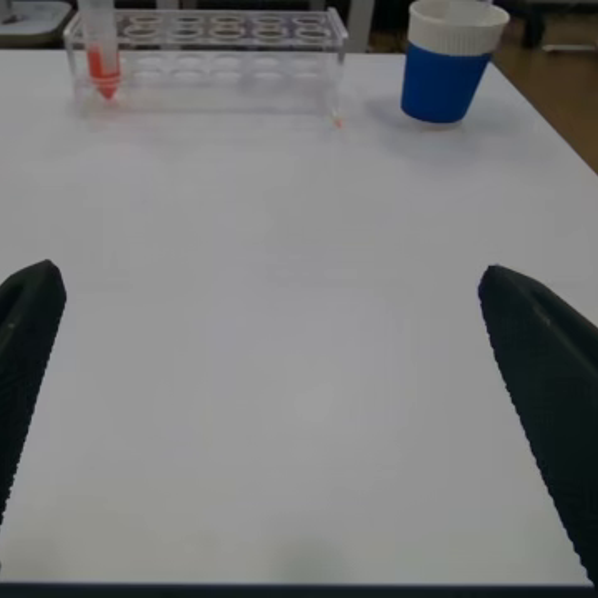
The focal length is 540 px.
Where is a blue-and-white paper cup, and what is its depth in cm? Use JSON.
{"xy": [455, 25], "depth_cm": 41.5}
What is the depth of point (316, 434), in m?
0.261
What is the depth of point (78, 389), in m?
0.278
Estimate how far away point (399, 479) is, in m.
0.246
